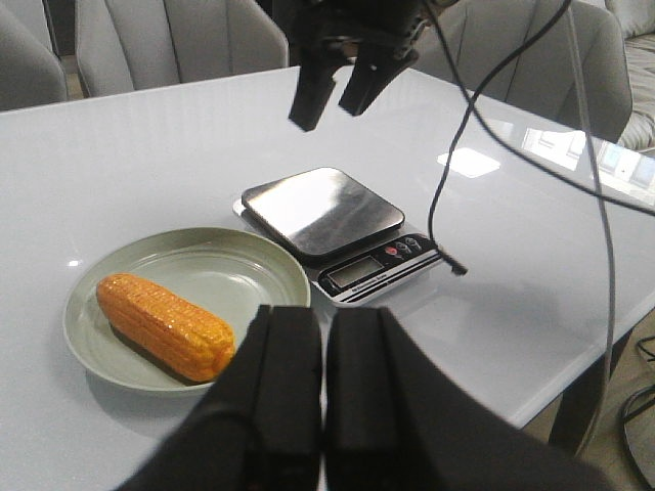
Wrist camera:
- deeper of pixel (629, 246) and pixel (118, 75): Pixel (118, 75)
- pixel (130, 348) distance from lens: 15.7 inches
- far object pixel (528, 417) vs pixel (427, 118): Pixel (427, 118)
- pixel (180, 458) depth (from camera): 2.5 inches
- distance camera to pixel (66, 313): 15.6 inches
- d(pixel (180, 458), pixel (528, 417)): 15.0 inches
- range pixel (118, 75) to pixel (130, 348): 33.8 inches
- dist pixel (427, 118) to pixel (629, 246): 15.8 inches
